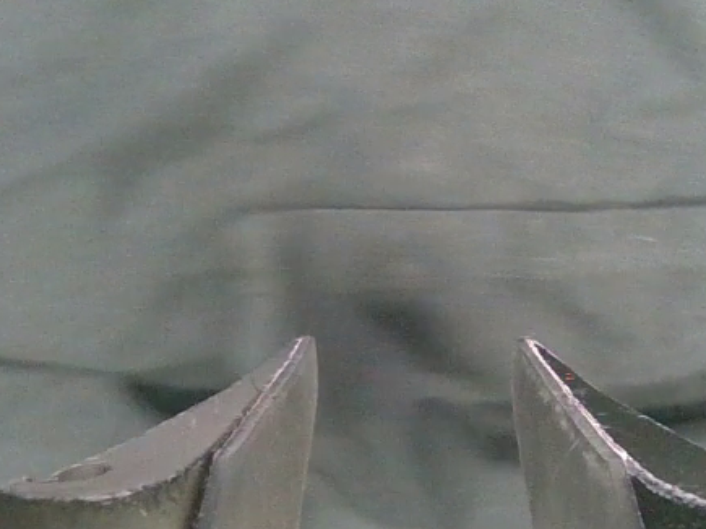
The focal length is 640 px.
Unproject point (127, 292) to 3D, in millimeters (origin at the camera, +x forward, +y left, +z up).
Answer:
(183, 62, -8)

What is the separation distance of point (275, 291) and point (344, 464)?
61 millimetres

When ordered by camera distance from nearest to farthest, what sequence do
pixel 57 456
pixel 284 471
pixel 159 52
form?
pixel 284 471 < pixel 159 52 < pixel 57 456

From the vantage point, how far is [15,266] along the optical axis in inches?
7.06

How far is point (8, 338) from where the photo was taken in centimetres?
18.4

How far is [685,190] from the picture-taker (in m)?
0.186

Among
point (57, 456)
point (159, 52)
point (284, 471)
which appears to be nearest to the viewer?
point (284, 471)

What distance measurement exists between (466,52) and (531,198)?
0.045 meters

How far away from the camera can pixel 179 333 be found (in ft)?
0.614

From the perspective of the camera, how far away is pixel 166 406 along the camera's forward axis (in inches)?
7.58

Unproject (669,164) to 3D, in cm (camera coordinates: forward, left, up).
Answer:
(18.4, -9.5, 3.0)

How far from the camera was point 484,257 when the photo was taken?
0.187 meters

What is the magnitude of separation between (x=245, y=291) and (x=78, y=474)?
11.2 centimetres

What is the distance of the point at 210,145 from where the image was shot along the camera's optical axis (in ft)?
0.573

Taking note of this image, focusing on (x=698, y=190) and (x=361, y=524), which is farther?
(x=361, y=524)

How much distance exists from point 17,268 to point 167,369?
0.157 feet

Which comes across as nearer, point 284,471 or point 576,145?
point 284,471

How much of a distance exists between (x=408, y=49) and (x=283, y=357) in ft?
0.298

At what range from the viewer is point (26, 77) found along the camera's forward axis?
0.550ft

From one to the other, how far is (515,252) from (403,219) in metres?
0.035

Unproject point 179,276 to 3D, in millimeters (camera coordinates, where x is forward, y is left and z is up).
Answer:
(183, 48, -3)

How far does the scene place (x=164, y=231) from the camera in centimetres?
17.9

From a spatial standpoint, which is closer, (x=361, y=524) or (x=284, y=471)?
(x=284, y=471)
